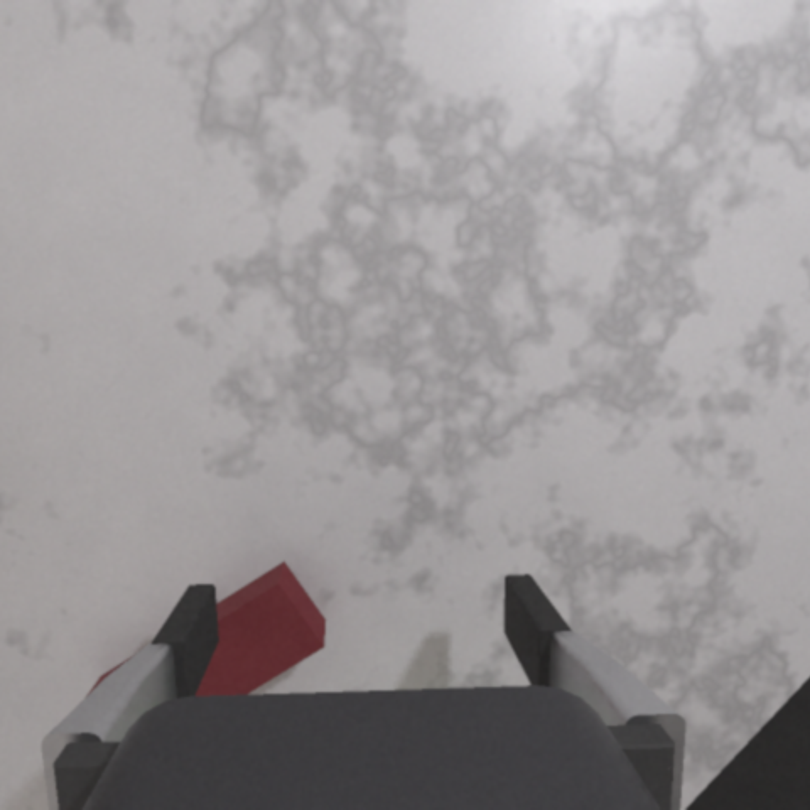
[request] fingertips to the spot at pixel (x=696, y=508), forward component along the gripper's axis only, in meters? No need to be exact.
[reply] 0.03 m
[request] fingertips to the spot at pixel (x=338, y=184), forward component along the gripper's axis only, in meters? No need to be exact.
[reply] 0.03 m
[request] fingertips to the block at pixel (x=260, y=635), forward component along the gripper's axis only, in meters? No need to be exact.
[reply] 0.01 m
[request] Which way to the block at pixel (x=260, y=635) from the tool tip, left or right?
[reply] left
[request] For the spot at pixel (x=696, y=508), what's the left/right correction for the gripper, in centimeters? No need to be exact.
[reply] right: 13 cm
